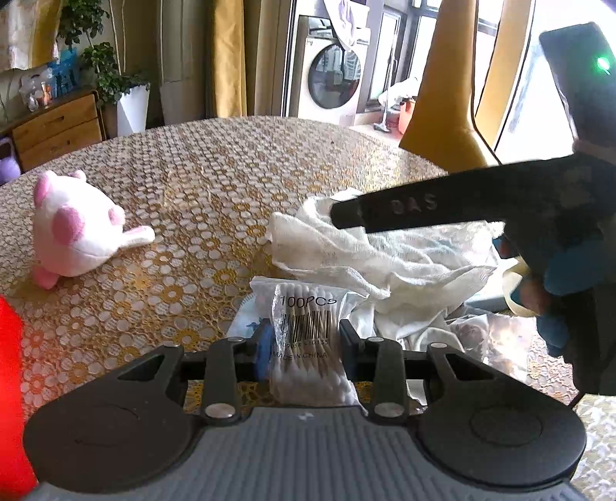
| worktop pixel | x=231, y=170 |
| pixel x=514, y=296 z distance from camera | 0.122 m |
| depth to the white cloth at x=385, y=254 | 0.220 m |
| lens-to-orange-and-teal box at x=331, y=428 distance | Can't see any orange-and-teal box |
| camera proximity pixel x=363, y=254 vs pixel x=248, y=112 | Pixel x=363, y=254 |
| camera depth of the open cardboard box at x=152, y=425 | Not found |
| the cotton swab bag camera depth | 0.141 m |
